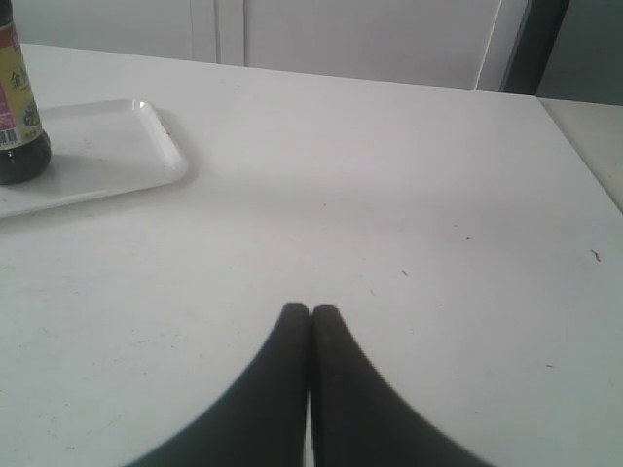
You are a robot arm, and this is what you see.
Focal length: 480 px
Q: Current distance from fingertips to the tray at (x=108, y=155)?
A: Close to 41.5 cm.
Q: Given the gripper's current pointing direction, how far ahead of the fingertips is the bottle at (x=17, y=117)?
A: Something like 29.6 cm.
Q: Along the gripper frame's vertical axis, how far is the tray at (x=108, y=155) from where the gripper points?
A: It's 4.0 cm down.
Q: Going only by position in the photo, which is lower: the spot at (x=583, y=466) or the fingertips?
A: The spot at (x=583, y=466) is lower in the photo.
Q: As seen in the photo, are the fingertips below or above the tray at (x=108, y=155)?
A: The fingertips appear below the tray at (x=108, y=155) in the photo.
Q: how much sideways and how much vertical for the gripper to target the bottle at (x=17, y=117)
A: It needs 23.3 cm left and 0.8 cm up.
